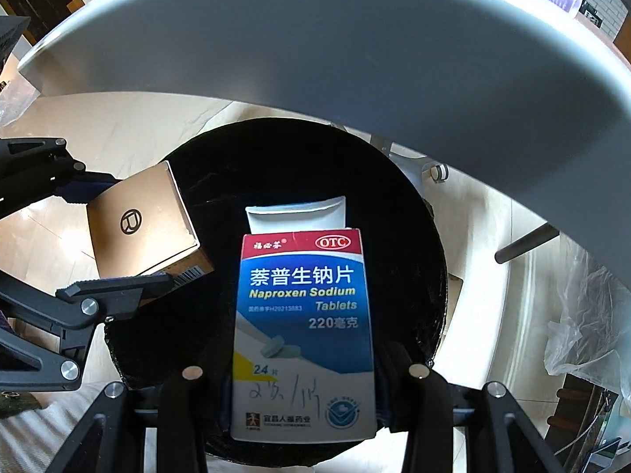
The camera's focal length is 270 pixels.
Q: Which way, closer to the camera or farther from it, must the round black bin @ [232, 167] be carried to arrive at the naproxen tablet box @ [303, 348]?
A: closer
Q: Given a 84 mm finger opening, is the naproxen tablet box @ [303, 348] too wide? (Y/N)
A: N.
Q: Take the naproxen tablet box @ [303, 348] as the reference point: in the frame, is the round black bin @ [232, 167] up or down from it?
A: up
